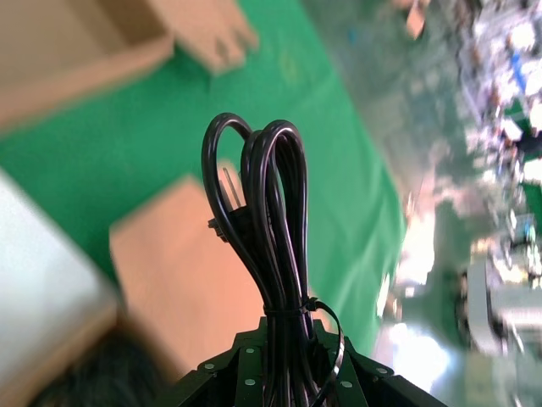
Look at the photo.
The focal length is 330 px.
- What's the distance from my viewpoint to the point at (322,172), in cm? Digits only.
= 55.4
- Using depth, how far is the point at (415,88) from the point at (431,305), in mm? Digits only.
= 2437
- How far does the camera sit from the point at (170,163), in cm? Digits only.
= 34.9
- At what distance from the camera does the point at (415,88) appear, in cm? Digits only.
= 383.1
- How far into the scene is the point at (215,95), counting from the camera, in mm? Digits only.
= 419
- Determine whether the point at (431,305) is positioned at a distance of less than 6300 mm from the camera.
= yes
